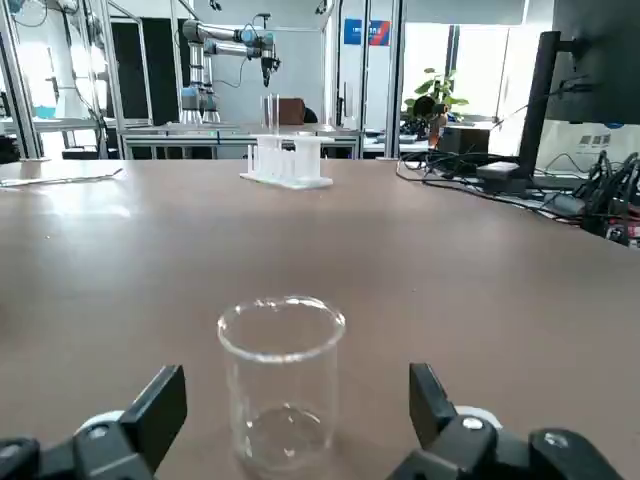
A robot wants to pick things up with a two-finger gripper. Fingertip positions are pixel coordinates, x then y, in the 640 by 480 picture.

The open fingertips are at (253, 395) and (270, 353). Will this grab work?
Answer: Yes

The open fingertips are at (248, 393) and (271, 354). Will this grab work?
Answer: Yes

